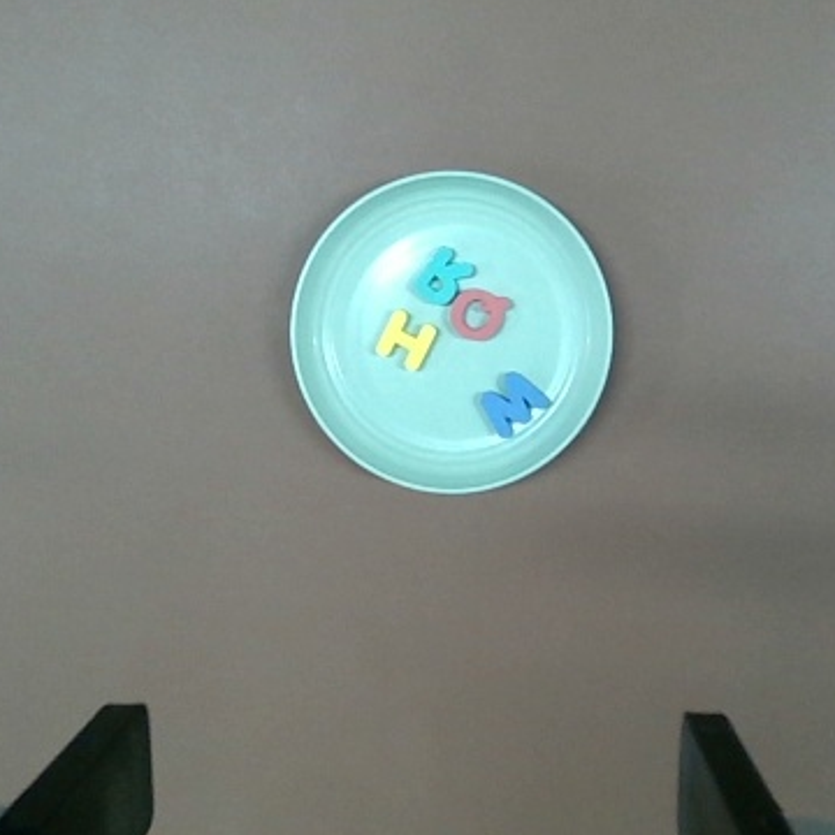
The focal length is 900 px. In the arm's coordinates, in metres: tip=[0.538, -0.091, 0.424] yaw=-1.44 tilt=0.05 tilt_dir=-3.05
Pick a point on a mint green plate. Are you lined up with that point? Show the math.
Mint green plate: at (423, 425)
Going straight down, the gripper lands at: (459, 424)
Error right in the picture ≈ -0.023 m
Error up in the picture ≈ -0.001 m
Picture right, in the arm's axes = (cos(yaw), sin(yaw)) = (cos(-1.44), sin(-1.44)) = (0.130, -0.991)
Picture up, in the arm's axes = (-sin(yaw), cos(yaw)) = (0.991, 0.130)
Move = error right * picture right + error up * picture up = -0.023 * (0.130, -0.991) + (-0.001) * (0.991, 0.130) = (-0.004, 0.023) m
Target = tip + move = (0.538, -0.091) + (-0.004, 0.023) = (0.534, -0.068) m
Length of the move = sqrt((-0.004)^2 + 0.023^2) = 0.023 m
Lined up (within 0.02 m)? 0.023 >= 0.02, so no
